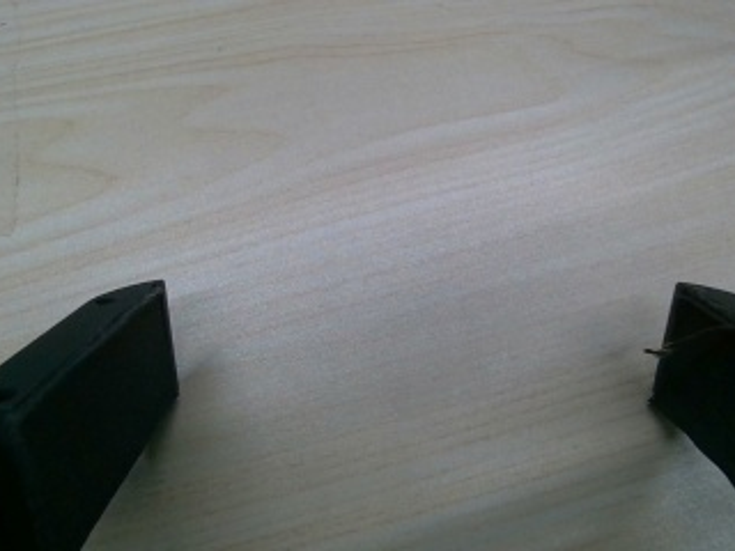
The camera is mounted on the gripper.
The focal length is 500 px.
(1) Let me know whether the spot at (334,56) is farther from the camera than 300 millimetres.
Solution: No
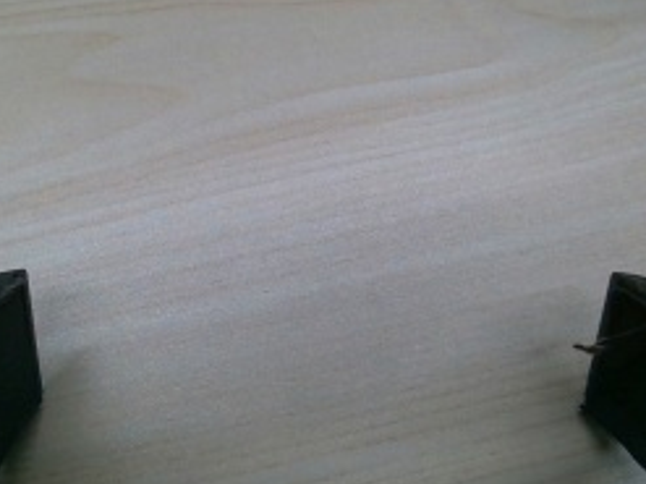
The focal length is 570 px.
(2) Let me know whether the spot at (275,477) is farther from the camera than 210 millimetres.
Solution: No
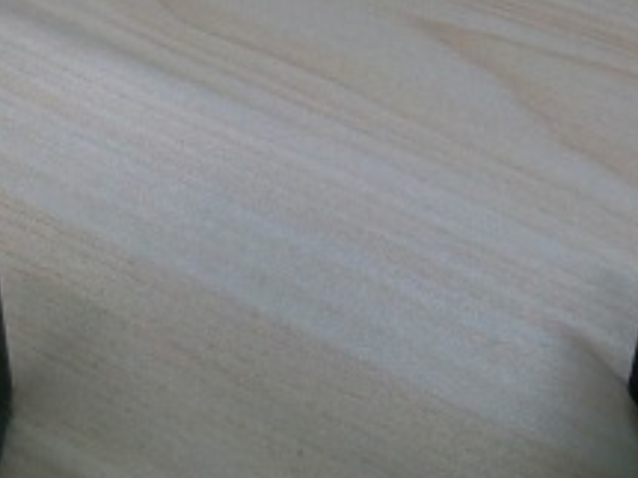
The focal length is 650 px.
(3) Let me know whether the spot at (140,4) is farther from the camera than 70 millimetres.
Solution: Yes
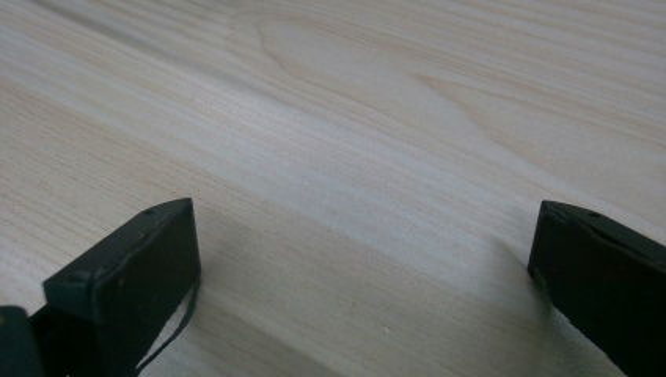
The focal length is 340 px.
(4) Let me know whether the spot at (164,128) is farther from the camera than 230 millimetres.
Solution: No
